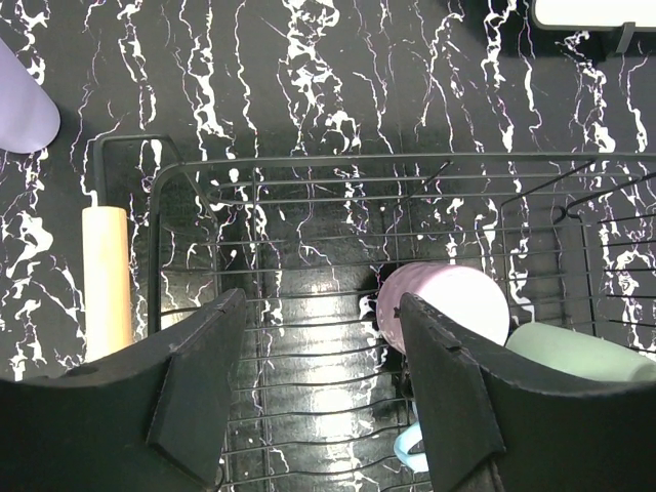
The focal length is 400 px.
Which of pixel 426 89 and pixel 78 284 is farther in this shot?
pixel 426 89

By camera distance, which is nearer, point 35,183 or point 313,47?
point 35,183

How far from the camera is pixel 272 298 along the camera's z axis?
0.381 metres

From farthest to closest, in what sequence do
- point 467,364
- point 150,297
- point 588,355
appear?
point 588,355
point 150,297
point 467,364

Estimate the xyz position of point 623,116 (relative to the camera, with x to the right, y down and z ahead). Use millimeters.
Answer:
(350, -159, 470)

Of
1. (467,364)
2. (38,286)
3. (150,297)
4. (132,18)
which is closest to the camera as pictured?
(467,364)

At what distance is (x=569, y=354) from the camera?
1.070 ft

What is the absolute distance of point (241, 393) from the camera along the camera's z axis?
371mm

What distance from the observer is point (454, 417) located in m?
0.089

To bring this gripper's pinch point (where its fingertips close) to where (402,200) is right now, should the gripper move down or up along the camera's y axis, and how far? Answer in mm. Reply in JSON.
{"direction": "up", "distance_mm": 70}

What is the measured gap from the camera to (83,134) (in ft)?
1.195

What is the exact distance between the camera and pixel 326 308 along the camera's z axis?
0.391 m

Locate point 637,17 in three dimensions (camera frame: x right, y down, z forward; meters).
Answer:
(0.339, -0.255, 0.437)

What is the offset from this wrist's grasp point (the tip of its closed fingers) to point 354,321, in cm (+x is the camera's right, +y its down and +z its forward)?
(2.6, 5.1, 24.4)

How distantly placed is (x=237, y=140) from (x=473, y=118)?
254mm

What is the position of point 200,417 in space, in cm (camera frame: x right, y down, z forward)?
(-3.1, 4.1, 9.6)

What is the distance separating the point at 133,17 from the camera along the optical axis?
14.97 inches

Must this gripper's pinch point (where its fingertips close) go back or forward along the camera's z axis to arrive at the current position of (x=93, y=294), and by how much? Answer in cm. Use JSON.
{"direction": "forward", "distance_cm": 2.4}

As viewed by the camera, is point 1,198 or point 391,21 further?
point 391,21

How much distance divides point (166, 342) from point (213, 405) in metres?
0.027

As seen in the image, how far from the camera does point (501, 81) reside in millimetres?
444

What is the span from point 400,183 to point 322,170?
82mm

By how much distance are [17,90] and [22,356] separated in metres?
0.218

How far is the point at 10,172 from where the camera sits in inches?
13.83

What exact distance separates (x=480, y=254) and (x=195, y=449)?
0.384 metres

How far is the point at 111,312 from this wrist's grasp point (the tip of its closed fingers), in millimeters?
98

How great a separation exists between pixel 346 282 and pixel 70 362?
0.850 ft
